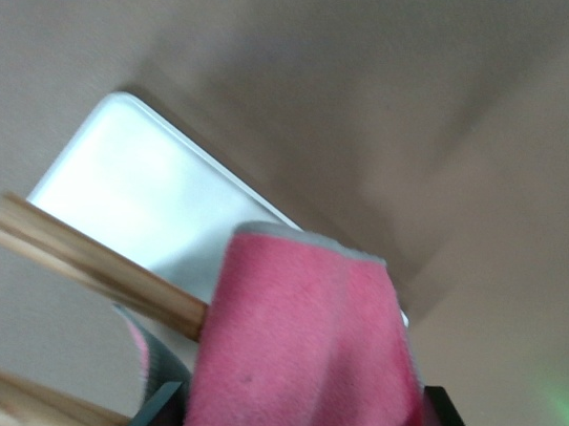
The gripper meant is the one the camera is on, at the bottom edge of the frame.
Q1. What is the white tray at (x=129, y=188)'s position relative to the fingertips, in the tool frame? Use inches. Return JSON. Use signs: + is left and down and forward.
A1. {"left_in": 3.7, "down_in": -3.6, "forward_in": 2.1}

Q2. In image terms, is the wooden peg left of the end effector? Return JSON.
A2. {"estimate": true}

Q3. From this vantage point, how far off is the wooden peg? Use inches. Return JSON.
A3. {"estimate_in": 5.0}

